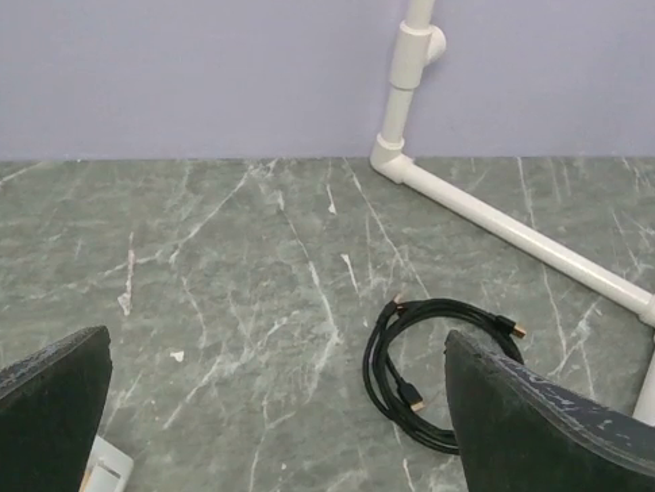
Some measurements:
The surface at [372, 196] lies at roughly 27.3 in from the camera.
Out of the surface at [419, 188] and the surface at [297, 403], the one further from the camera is the surface at [419, 188].
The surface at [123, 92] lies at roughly 24.3 in from the camera.
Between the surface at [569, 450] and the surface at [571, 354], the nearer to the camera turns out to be the surface at [569, 450].
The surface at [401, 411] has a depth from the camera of 19.6 in.
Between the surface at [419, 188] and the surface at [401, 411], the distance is 11.5 in.
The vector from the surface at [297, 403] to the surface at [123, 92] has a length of 14.7 in.
